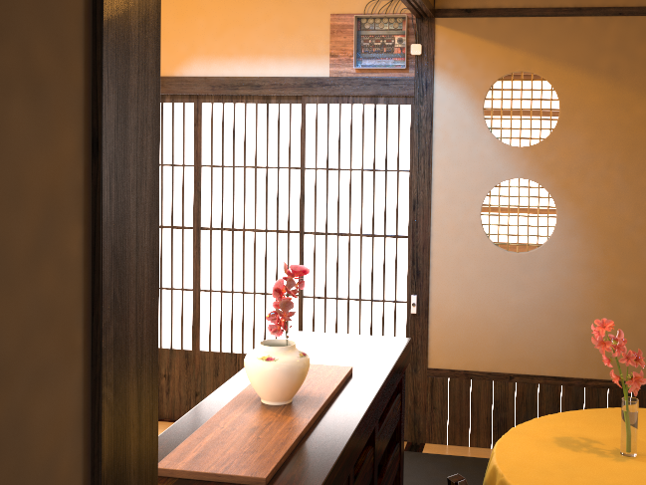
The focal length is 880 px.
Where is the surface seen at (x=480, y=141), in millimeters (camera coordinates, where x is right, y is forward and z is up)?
(885, 4912, 565)

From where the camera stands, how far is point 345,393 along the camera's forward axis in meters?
2.73

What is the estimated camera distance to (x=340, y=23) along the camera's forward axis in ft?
16.5

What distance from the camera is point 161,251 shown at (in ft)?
18.0

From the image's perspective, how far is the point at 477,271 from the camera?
4999 mm

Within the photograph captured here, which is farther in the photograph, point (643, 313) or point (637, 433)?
point (643, 313)

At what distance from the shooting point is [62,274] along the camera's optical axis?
1.09 meters

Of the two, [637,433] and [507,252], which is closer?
[637,433]

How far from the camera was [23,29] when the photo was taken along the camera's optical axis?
98 centimetres

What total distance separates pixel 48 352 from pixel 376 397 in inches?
69.4

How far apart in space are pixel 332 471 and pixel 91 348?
3.58 feet

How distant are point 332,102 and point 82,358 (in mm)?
4076

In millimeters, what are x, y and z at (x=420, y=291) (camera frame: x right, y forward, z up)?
(561, 5079, -278)

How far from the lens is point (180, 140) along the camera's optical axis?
760 cm

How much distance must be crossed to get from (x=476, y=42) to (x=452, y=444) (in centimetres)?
230

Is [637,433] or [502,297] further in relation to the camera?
[502,297]

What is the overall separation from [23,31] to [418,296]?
4.24 meters

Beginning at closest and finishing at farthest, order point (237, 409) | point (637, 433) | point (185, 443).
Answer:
point (185, 443), point (237, 409), point (637, 433)

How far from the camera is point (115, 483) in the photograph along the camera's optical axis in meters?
1.23

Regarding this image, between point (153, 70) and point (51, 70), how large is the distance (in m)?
0.26

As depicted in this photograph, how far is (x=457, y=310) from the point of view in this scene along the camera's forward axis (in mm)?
5052

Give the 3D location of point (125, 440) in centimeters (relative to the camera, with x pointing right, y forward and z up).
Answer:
(-27, 126, -27)

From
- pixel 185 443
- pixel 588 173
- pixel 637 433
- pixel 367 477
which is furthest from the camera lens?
pixel 588 173
